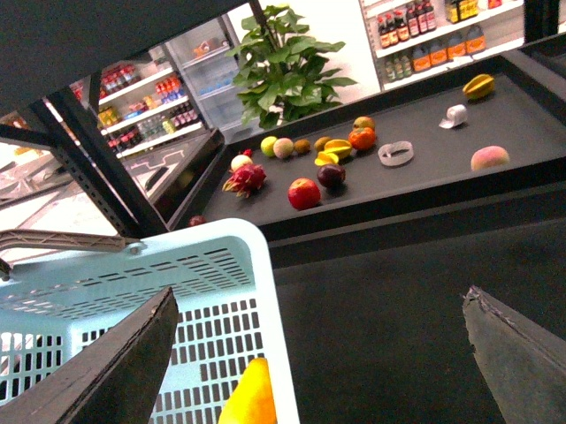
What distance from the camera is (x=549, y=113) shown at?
0.930 m

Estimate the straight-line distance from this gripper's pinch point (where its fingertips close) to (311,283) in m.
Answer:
0.693

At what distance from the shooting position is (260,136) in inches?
62.27

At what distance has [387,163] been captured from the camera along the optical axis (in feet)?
3.446

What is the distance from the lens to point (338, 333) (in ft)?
2.137

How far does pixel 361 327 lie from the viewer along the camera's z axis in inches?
25.28

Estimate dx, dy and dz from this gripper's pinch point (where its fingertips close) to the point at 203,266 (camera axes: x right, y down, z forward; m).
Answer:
(-0.096, 0.033, 0.290)

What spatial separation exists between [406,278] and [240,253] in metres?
0.439

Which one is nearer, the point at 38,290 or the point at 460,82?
the point at 38,290

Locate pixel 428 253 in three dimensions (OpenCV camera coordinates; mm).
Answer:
(295, 75, 714)

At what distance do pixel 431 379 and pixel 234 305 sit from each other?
0.315m

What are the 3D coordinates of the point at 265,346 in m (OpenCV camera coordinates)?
(-0.014, 0.102, 0.275)

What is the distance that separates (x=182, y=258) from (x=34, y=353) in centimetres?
28.5

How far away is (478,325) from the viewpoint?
91mm

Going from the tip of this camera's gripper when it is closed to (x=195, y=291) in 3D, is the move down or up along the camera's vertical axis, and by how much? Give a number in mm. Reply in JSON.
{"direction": "down", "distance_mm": 82}

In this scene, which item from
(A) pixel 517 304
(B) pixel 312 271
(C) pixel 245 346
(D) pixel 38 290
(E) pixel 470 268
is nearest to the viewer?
(D) pixel 38 290

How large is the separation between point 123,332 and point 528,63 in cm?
139.5

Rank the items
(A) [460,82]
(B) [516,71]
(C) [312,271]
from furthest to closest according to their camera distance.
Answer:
(A) [460,82], (B) [516,71], (C) [312,271]

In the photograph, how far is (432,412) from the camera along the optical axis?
490 mm

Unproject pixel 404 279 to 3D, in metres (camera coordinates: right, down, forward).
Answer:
(0.237, 0.124, 0.687)

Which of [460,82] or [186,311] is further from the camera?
[460,82]

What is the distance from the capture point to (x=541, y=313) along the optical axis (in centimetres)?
53.3

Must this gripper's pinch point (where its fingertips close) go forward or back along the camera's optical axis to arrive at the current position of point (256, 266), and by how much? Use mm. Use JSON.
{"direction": "forward", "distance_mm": 204}

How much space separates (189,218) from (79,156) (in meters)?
0.453

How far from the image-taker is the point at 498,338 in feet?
0.275

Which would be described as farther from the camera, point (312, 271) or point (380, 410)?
point (312, 271)

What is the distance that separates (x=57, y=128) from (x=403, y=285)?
81.6cm
